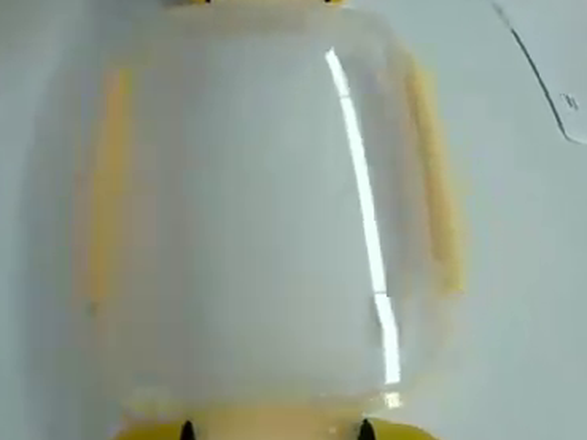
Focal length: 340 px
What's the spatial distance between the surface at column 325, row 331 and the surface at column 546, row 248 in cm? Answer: 15.2
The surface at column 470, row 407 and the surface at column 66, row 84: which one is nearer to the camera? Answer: surface at column 470, row 407
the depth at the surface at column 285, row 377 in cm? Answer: 13.0
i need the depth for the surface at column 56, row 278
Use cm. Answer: 12.7
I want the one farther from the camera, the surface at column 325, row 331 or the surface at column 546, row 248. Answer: surface at column 546, row 248
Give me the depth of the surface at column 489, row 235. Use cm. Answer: 16.1
